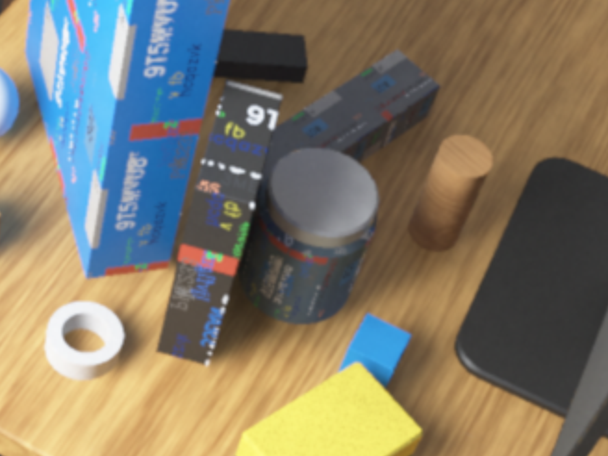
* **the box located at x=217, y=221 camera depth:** 987 mm
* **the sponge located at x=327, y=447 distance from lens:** 1046 mm
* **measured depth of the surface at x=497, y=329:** 1160 mm
